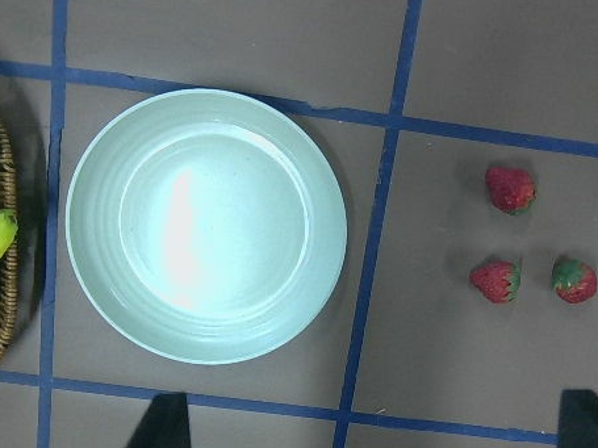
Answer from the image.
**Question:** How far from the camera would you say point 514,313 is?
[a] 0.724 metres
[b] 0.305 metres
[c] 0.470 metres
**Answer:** [c] 0.470 metres

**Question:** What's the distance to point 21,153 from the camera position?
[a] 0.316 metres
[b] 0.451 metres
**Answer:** [b] 0.451 metres

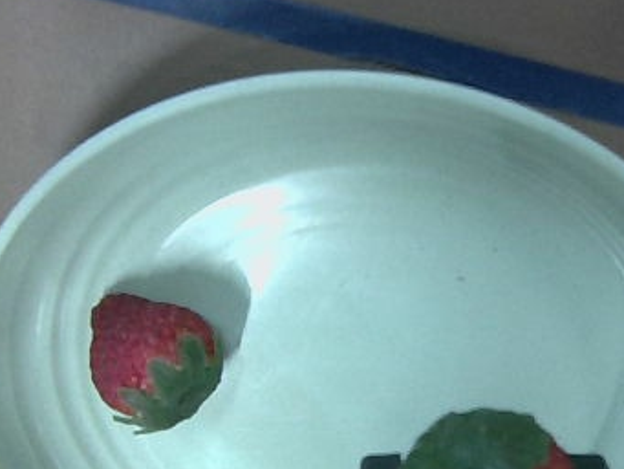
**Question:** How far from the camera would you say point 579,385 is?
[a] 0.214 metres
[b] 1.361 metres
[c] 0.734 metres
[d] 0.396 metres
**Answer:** [a] 0.214 metres

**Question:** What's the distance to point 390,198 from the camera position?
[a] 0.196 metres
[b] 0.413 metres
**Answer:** [a] 0.196 metres

